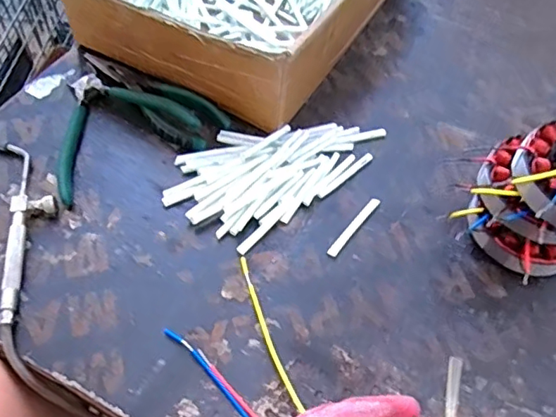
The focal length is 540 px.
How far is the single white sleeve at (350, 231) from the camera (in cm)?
43.6
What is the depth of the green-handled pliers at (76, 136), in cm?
46.5
